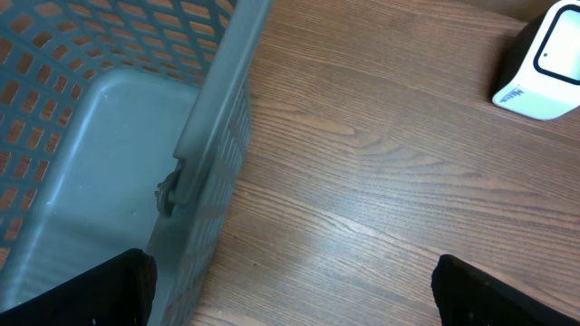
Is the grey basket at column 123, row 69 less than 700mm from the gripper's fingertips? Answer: Yes
